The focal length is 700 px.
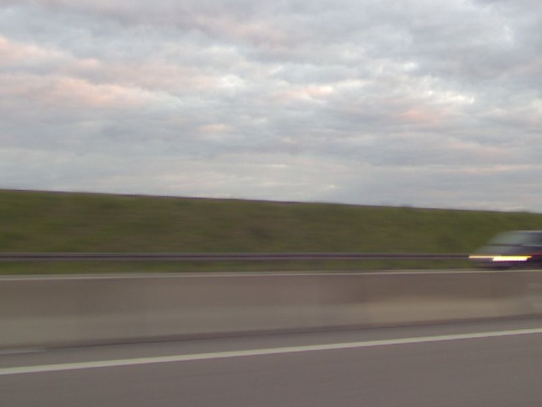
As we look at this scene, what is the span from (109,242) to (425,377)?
86.1ft

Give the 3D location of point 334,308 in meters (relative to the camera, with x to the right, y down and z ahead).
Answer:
(0.97, 1.53, 10.48)

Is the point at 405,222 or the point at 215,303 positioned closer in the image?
the point at 215,303

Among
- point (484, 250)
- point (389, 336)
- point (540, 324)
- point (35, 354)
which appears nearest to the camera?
point (35, 354)

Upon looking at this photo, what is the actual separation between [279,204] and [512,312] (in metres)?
27.4

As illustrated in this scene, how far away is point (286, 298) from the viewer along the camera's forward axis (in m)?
10.2

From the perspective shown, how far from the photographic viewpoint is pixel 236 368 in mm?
7464

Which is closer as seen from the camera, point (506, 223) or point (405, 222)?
point (405, 222)

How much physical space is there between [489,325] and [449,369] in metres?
3.87

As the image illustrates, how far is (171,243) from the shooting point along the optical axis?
3296 centimetres

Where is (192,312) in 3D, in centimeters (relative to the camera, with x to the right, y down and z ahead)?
(-106, 143, 953)

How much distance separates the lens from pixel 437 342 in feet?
30.4

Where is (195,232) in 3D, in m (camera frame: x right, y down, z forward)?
(-3.59, 1.41, 34.23)

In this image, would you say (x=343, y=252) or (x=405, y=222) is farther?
(x=405, y=222)

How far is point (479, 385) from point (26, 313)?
5.36 meters

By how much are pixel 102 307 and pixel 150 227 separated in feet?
81.6

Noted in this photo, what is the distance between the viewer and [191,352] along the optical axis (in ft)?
27.8

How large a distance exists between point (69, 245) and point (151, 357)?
23.8m

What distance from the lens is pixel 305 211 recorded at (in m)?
38.6

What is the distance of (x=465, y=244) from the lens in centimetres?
4073

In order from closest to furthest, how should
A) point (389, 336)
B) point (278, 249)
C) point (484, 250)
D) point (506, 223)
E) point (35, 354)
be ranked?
point (35, 354), point (389, 336), point (278, 249), point (484, 250), point (506, 223)

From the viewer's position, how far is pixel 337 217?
128 feet

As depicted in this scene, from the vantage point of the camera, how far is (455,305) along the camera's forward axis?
11.5m
